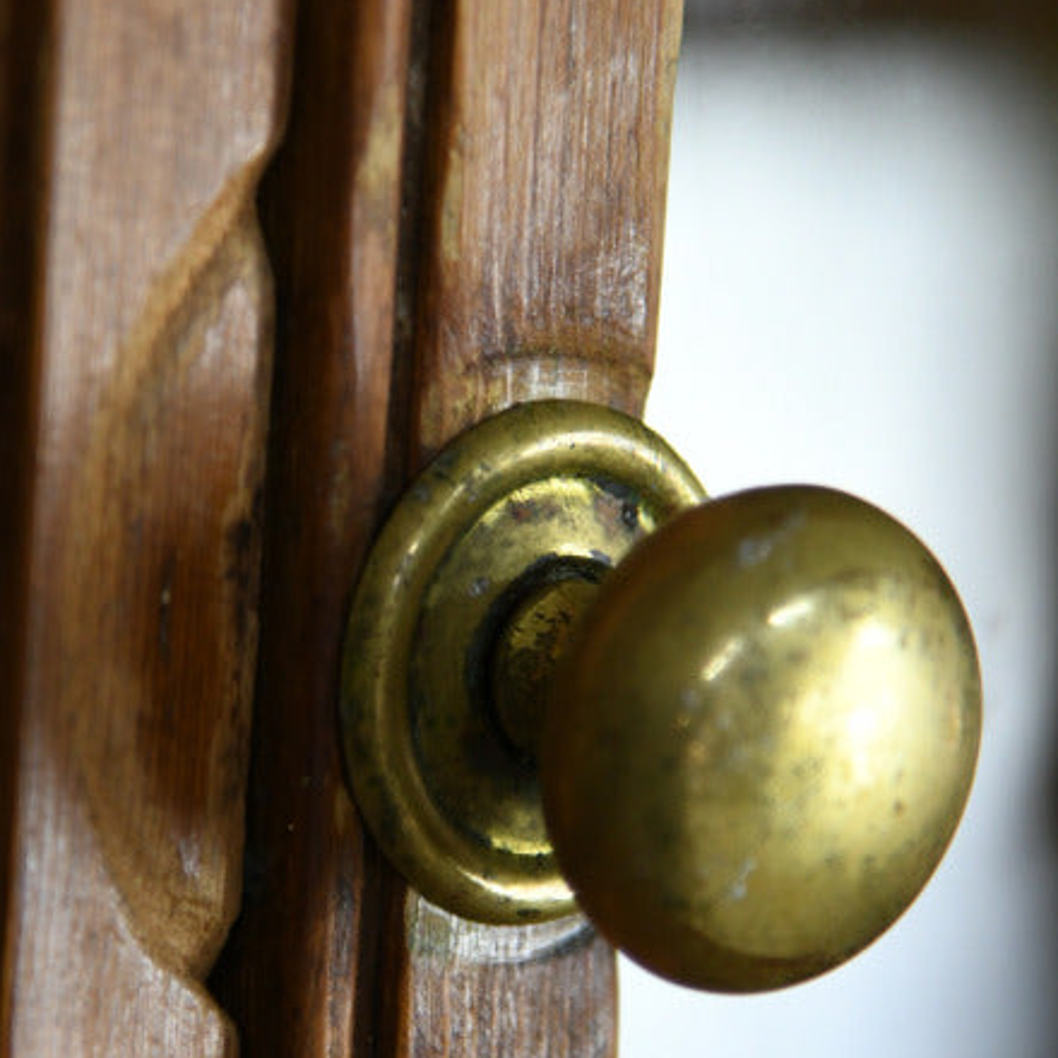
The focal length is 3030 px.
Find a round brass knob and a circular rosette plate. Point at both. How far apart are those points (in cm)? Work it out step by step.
Round brass knob: pixel (655, 698), depth ≈ 17.5 cm
Circular rosette plate: pixel (455, 623), depth ≈ 19.4 cm
Offset across the image ≈ 1.2 cm
Depth offset = 19.4 − 17.5 = 1.9 cm
Total distance = √(offset across the image² + depth offset²) = √(1.2² + 1.9²) = 2.2 cm
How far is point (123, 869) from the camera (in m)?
0.19
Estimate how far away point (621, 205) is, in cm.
20.0
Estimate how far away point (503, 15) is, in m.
0.19
